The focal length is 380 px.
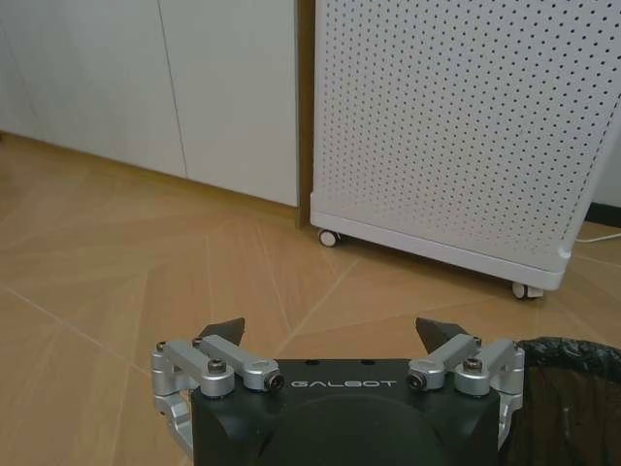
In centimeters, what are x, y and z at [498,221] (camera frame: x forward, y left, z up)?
(73.9, -36.3, 3.3)

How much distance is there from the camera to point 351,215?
90.1 centimetres

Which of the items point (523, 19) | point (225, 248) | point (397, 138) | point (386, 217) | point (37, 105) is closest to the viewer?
point (523, 19)

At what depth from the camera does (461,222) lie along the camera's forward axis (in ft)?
2.55

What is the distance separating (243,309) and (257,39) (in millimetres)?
596

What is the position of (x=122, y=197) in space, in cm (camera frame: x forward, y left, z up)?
(124.9, 61.4, 13.5)

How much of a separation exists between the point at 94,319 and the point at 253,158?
532mm

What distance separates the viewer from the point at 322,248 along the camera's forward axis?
3.245 feet

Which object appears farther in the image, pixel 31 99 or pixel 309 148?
pixel 31 99

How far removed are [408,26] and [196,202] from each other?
0.81 m

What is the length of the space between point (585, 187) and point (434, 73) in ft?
1.07

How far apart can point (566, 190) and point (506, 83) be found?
21.2cm

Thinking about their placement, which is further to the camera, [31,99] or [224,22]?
[31,99]

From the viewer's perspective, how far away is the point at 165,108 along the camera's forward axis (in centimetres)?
109.6

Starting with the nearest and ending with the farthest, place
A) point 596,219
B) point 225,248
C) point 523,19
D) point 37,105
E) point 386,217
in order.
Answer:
point 523,19, point 386,217, point 225,248, point 596,219, point 37,105

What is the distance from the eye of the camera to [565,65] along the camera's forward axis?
0.58 meters

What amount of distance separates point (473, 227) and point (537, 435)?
0.47 meters

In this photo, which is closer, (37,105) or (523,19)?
(523,19)

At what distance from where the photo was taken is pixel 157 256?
95.6 centimetres

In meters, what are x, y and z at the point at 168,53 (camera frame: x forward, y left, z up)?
(1.002, 0.374, 0.487)

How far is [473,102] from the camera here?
0.67 metres

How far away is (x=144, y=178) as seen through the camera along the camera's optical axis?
1.37 metres

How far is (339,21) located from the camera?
72.0 cm
